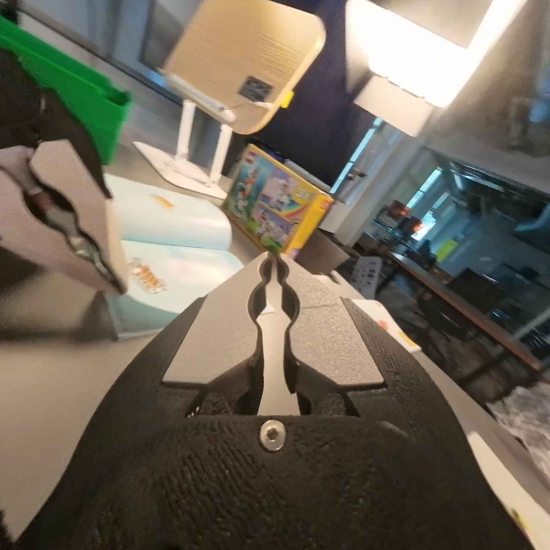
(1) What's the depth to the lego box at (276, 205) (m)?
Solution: 0.405 m
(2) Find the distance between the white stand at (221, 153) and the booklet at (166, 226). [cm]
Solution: 34.1 cm
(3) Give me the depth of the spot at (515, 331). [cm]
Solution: 445.7 cm
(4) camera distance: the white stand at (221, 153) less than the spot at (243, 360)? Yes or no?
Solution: no
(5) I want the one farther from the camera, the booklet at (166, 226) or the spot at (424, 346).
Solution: the spot at (424, 346)
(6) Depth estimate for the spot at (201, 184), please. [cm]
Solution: 55.4 cm
